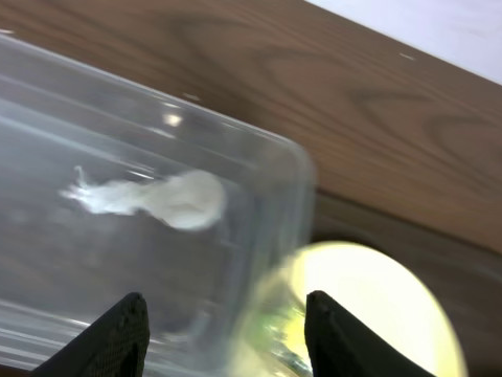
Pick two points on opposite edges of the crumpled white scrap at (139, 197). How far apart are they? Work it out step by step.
Actual span: about 11.9 cm
Edge pixels: (63, 196), (226, 200)
Span in the image = sqrt((226 - 63)^2 + (200 - 196)^2) = 163 px
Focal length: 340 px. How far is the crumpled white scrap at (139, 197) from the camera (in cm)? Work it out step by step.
Distance = focal length * actual span / span in the image = 340 * 11.9 / 163 = 24.8 cm
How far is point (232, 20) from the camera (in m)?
0.333
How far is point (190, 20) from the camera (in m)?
0.320
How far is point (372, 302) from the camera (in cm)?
27.4
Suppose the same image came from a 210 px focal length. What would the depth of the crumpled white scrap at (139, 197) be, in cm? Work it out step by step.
Distance = focal length * actual span / span in the image = 210 * 11.9 / 163 = 15.3 cm
